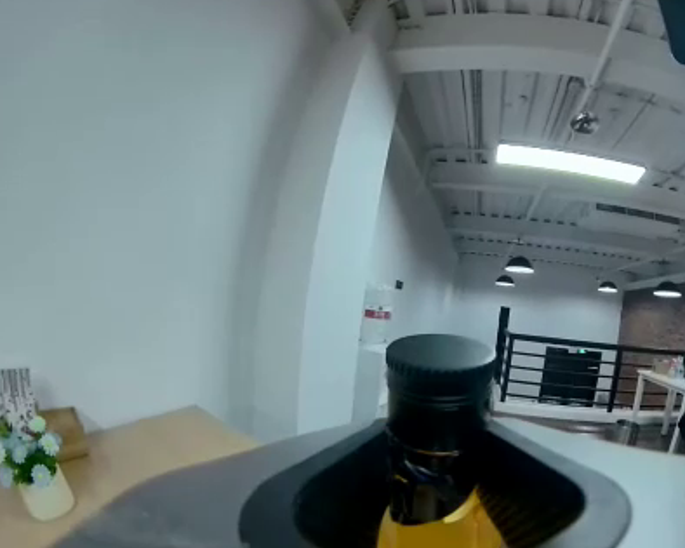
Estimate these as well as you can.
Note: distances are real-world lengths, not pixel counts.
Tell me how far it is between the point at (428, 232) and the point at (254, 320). About 290.4 centimeters.
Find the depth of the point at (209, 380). About 95.6 centimeters.
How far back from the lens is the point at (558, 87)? About 129.1 centimeters.
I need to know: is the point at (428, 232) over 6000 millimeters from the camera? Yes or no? No.
